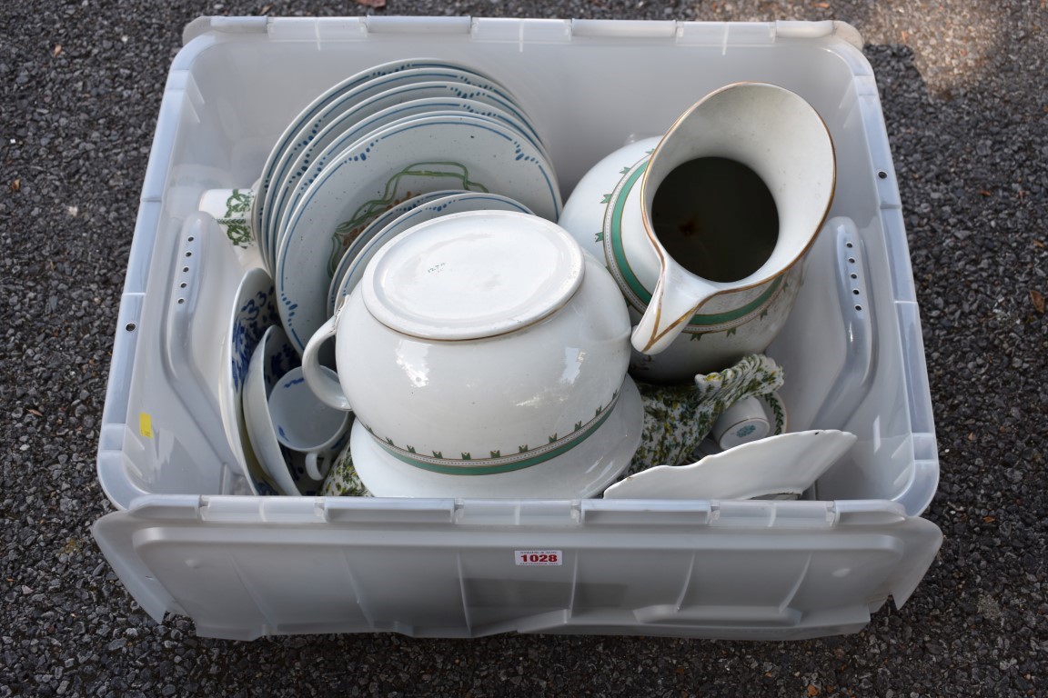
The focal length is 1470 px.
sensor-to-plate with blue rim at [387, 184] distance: 98.1 centimeters
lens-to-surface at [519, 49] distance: 109.6 centimeters
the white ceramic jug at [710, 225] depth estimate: 97.7 centimeters
